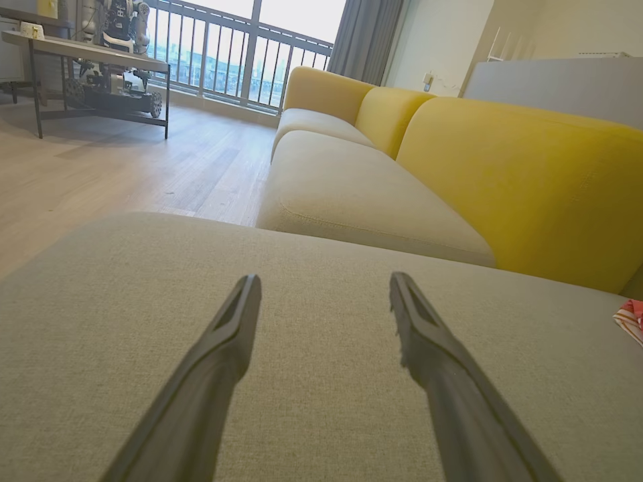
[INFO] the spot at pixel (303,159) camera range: 42 in
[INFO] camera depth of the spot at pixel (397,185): 41 in
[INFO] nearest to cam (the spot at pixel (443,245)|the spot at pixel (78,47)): the spot at pixel (443,245)
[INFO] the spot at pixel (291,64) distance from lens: 146 in
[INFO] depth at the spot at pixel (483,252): 31 in
